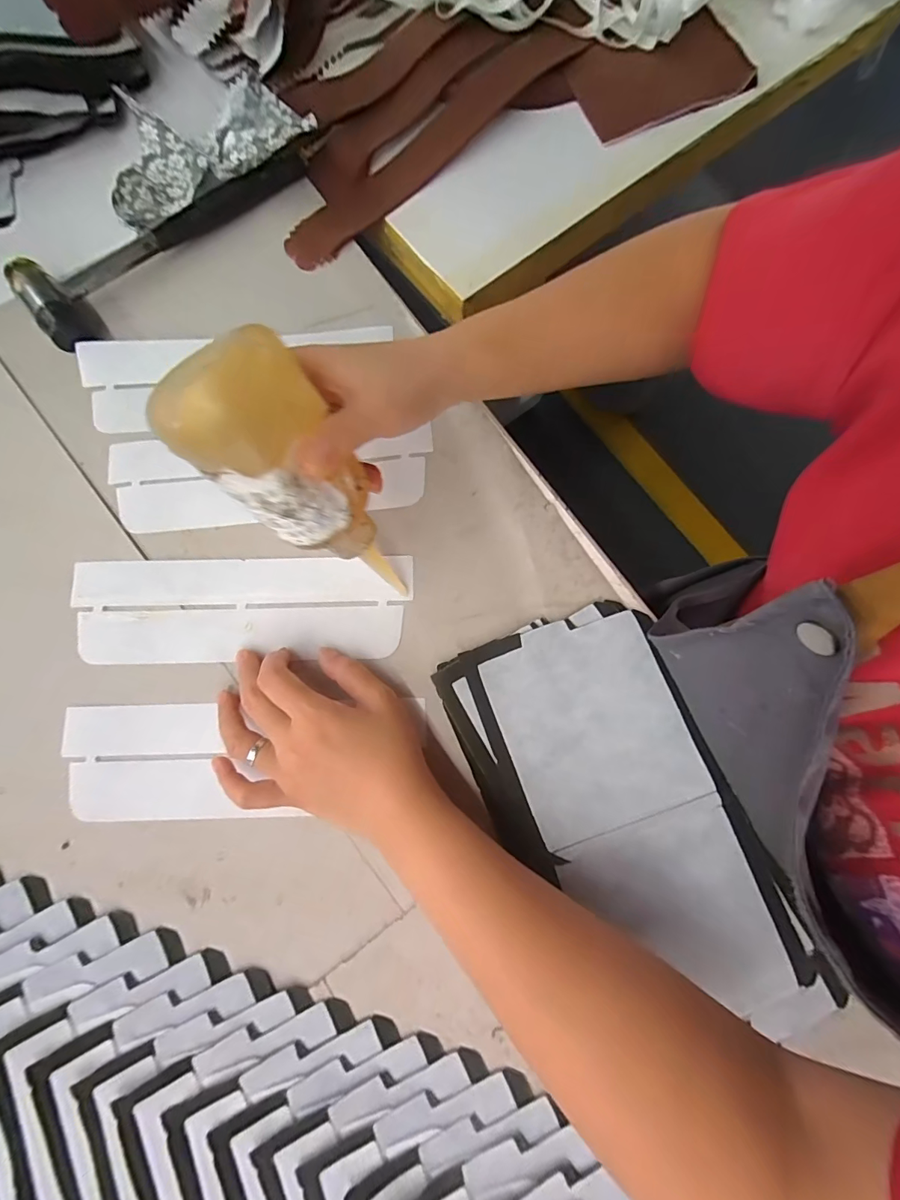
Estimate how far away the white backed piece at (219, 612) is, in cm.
30.2
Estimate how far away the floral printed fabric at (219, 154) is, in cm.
33.1
